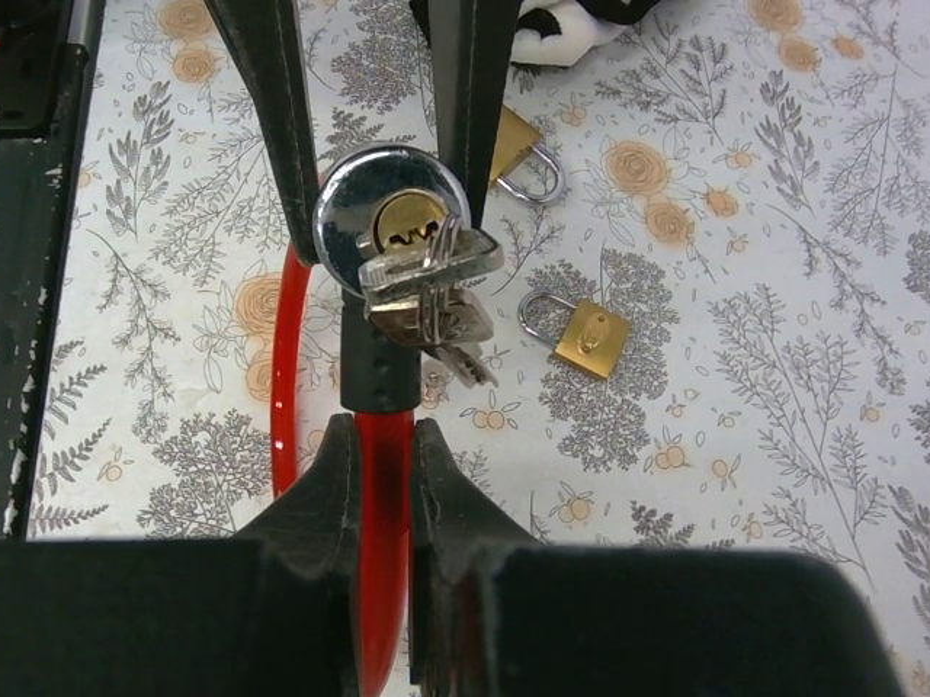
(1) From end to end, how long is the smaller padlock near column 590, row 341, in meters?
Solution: 0.060 m
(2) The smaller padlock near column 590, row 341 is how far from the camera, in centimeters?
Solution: 33.3 cm
